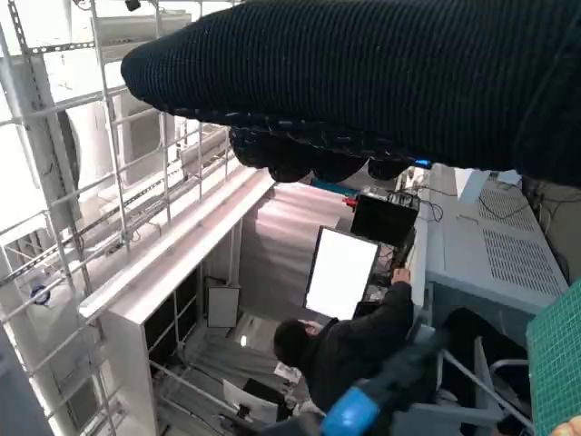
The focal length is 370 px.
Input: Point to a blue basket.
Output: blue basket not found
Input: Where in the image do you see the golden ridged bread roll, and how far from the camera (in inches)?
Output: not found
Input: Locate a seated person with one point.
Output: (349, 349)
